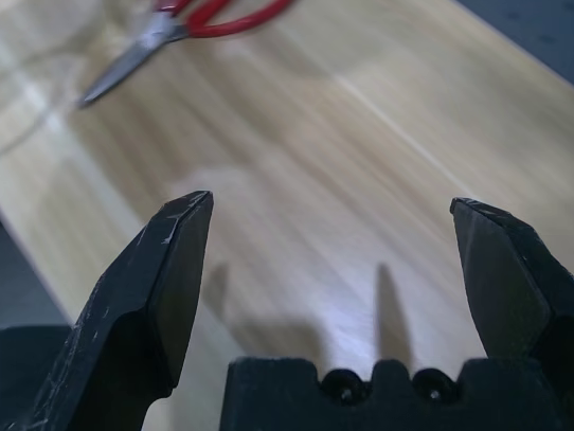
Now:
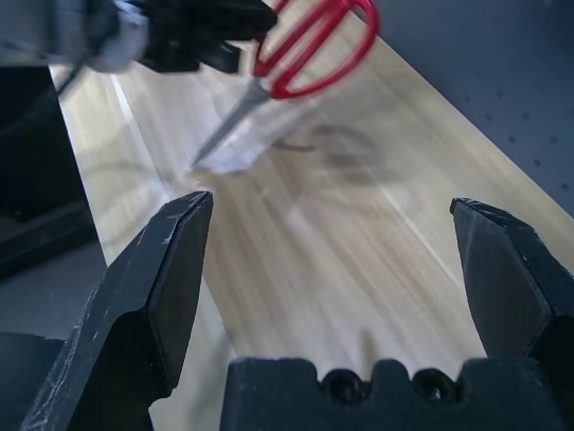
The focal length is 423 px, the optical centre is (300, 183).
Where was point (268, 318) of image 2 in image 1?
[240, 261]
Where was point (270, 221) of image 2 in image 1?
[214, 148]
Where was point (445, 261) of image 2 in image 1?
[426, 149]
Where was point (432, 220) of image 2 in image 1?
[402, 107]
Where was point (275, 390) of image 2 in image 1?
on the gripper
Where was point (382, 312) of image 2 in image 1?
[370, 223]
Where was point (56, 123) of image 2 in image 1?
out of view
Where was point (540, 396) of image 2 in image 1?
on the gripper
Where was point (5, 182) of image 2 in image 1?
out of view
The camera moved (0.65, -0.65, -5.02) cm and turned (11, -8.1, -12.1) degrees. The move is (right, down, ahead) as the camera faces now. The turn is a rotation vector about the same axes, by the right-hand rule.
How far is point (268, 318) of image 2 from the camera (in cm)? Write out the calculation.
Same point in image 1: (240, 261)
Lens distortion: small
Corrected for the turn = (240, 261) rotated by (-11, 8.1, 12.1) degrees = (274, 338)
Shift in y = 338 − 318 = 20 px
Pixels from centre = 338 − 183 = 155 px
Depth = (focal length × move down − pixels from centre × move ahead) / shift = (423 × (-0.65) − 155 × (-5.02)) / 20 = (-274.95 − (-778.1)) / 20 = 503.15 / 20 = 25.2 cm
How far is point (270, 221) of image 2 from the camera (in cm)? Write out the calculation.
Same point in image 1: (214, 148)
Lens distortion: small
Corrected for the turn = (214, 148) rotated by (-11, 8.1, 12.1) degrees = (275, 218)
Shift in x = 275 − 270 = 5 px, too small to triangulate
Estimated depth ≈ 29.0 cm
